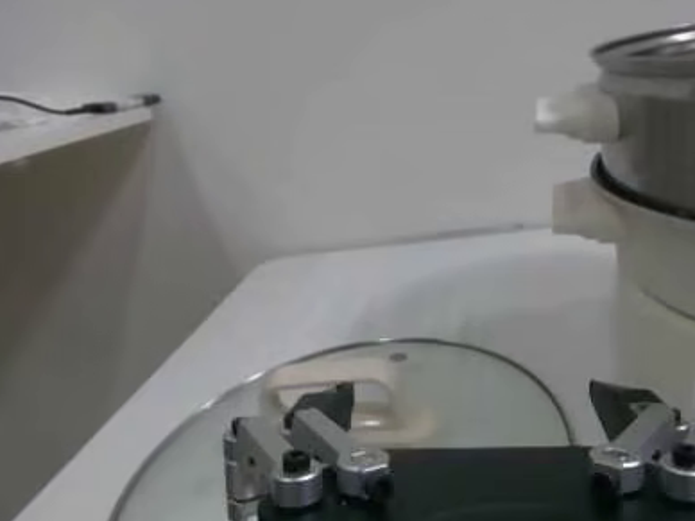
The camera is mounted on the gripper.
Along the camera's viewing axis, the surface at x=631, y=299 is 33 centimetres out.
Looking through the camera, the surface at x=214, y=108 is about 75 centimetres away.
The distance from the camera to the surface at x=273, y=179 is 77 centimetres.
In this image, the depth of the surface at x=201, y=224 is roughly 81 centimetres.
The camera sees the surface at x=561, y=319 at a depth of 49 centimetres.
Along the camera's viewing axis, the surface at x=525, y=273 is 59 centimetres out.
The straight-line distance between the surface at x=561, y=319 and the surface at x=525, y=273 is 11 centimetres.
